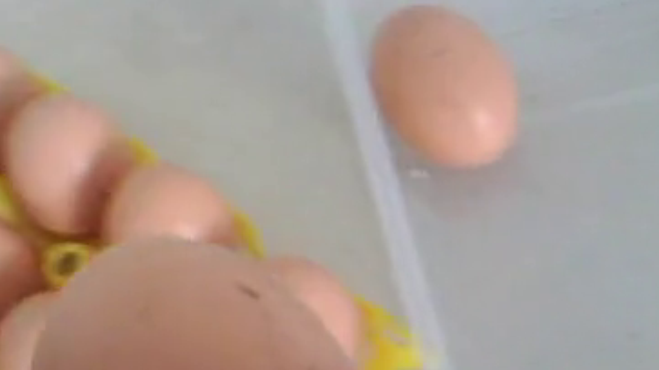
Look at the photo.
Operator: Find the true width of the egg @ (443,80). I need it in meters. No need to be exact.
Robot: Around 0.05 meters, I'd say.
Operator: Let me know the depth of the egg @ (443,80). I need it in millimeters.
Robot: The depth is 293 millimeters.
